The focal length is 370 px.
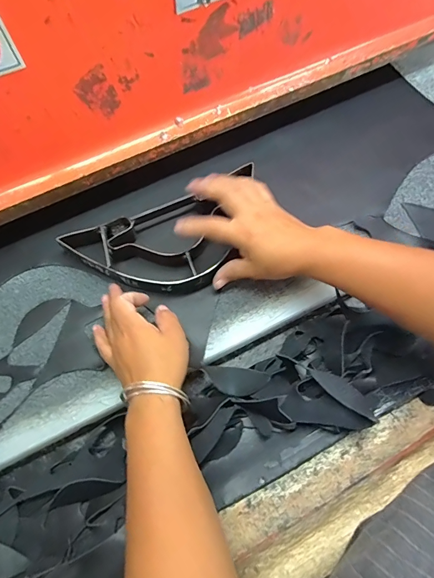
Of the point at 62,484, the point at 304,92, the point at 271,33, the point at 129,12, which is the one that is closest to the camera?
the point at 129,12

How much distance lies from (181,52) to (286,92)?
16.3 cm

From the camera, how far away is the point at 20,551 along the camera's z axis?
383mm

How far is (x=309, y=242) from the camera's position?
0.396 m

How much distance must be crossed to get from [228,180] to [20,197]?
242 mm

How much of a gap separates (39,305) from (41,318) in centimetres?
1.9

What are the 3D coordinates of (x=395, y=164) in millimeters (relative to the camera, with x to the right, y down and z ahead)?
(262, -183, 548)

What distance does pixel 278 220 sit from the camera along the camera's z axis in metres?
0.414

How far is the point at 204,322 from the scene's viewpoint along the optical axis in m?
0.450

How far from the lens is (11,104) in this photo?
0.358 metres

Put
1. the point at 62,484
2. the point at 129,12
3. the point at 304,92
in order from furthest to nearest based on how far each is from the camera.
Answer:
the point at 304,92 > the point at 62,484 > the point at 129,12

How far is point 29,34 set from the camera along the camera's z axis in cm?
31.7

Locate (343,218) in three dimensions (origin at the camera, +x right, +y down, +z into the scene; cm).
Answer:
(17.2, -9.5, 50.5)

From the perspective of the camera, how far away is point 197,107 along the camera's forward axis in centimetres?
46.8

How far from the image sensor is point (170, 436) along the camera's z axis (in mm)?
327

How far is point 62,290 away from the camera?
1.519 feet

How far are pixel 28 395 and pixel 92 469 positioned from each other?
10.9cm

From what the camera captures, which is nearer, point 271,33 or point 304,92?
point 271,33

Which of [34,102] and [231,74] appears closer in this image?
[34,102]

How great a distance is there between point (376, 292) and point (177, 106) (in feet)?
1.045

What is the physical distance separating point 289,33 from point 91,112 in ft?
0.834

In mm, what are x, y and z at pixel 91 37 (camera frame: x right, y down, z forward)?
(-115, -231, 343)

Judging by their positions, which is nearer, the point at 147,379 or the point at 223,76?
the point at 147,379
